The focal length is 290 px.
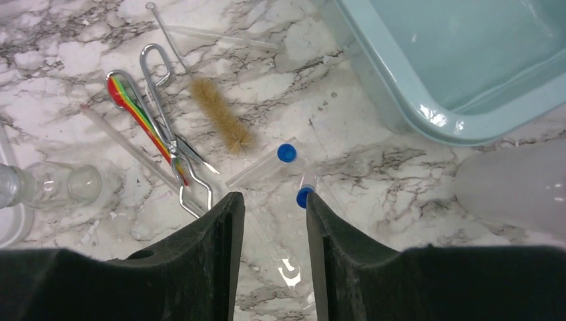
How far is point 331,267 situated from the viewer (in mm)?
70

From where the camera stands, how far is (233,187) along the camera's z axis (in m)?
0.292

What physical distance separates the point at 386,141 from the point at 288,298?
177 mm

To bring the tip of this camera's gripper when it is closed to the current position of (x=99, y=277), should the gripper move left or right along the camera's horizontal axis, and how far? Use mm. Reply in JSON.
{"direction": "left", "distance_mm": 21}

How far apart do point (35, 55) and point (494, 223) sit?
521 millimetres

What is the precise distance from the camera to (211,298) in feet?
0.276

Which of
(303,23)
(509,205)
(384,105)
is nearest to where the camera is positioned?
(509,205)

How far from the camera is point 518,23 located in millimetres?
260

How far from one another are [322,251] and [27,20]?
1.485 ft

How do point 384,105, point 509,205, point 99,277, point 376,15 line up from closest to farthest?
point 99,277 < point 376,15 < point 509,205 < point 384,105

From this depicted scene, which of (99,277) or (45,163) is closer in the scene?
(99,277)

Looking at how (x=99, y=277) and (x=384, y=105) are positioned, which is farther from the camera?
(x=384, y=105)

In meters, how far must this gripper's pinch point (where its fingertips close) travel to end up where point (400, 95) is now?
0.079

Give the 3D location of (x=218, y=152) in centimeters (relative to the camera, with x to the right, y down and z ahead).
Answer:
(-6.8, -1.0, 29.7)

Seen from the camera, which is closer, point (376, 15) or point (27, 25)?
point (376, 15)

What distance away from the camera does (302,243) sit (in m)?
0.280

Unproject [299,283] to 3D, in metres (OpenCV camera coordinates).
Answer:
(0.014, 0.117, 0.278)

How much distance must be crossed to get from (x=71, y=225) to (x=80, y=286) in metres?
0.356

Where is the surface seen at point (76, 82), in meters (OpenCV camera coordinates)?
(-0.238, -0.091, 0.327)

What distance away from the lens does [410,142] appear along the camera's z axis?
0.271 meters

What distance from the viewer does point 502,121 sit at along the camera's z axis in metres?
0.127

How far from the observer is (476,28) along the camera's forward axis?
26.5 centimetres

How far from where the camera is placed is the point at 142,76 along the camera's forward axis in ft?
1.034

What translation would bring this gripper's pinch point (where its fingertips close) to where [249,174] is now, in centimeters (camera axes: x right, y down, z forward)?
(-3.0, -0.7, 14.2)

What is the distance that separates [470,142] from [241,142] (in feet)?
0.626

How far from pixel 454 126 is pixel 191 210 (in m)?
0.244

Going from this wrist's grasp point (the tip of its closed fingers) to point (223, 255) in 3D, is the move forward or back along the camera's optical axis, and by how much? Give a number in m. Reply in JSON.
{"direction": "back", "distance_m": 0.050}
